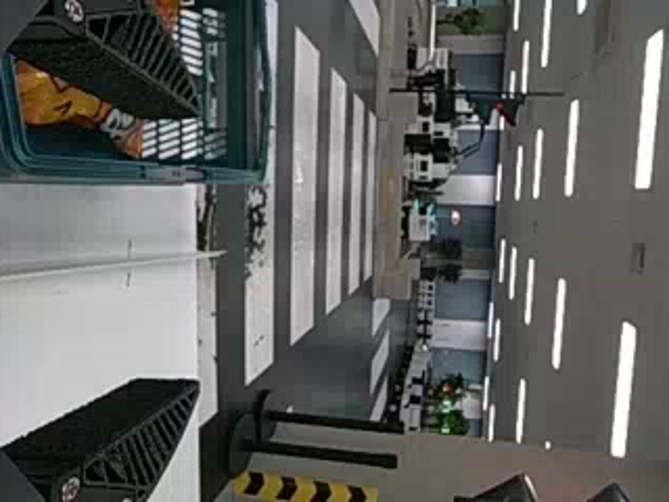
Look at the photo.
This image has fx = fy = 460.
Prompt: Estimate the camera's range to the spot at pixel (x=509, y=300).
Response: ~10.80 meters

Prompt: Estimate the camera's range to the spot at pixel (x=251, y=329).
Response: ~2.69 meters

Prompt: Estimate the camera's range to the spot at pixel (x=57, y=373).
Response: ~0.45 meters

Prompt: Estimate the camera's range to the spot at pixel (x=523, y=381).
Response: ~8.27 meters

Prompt: Estimate the camera's range to the spot at pixel (x=281, y=132).
Response: ~2.98 meters

Prompt: Estimate the camera's range to the spot at pixel (x=534, y=176).
Response: ~8.39 meters

Prompt: what is distance of the spot at pixel (x=205, y=216) to the camera
Response: ~2.14 meters

Prompt: Estimate the true distance between the spot at pixel (x=523, y=381) and the spot at pixel (x=205, y=216).
Response: ~7.86 meters

